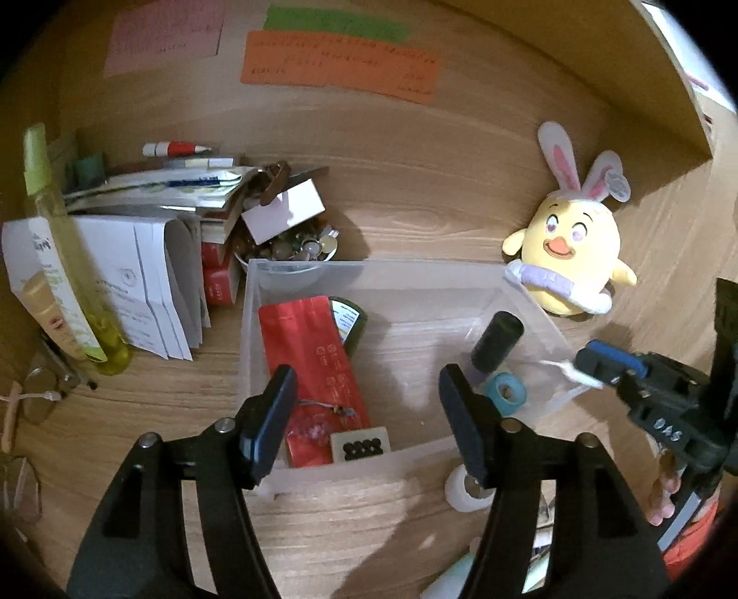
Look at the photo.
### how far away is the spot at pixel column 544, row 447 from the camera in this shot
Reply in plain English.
In camera coordinates, the spot at pixel column 544, row 447 has a depth of 0.066 meters.

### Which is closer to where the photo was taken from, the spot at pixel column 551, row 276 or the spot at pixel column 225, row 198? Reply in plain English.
Of the spot at pixel column 551, row 276 and the spot at pixel column 225, row 198, the one in front from the camera's view is the spot at pixel column 225, row 198.

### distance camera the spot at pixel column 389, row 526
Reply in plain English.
Measured from the camera, the spot at pixel column 389, row 526 is 0.145 meters away.

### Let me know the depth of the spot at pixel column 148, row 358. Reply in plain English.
From where the picture was taken, the spot at pixel column 148, row 358 is about 0.199 meters away.

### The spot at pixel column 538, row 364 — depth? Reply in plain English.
The depth at the spot at pixel column 538, row 364 is 0.234 meters.

